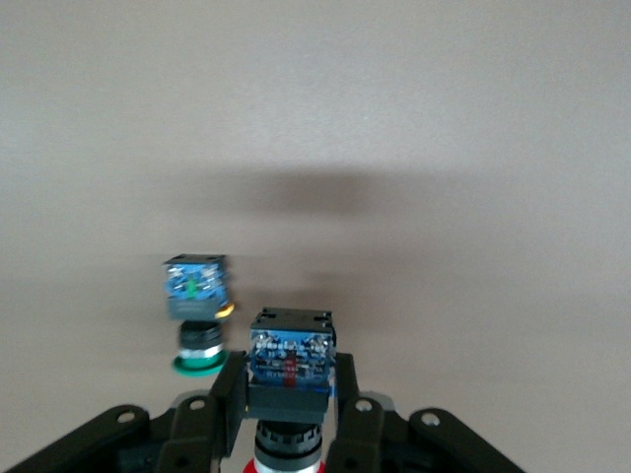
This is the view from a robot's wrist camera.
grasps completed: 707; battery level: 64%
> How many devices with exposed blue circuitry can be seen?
Two
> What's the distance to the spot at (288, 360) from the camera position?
15 cm
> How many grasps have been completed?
707 grasps have been completed.
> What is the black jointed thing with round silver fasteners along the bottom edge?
A robot gripper
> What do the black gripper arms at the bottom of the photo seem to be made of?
Black plastic or metal
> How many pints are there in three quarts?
There are six pints in three quarts.
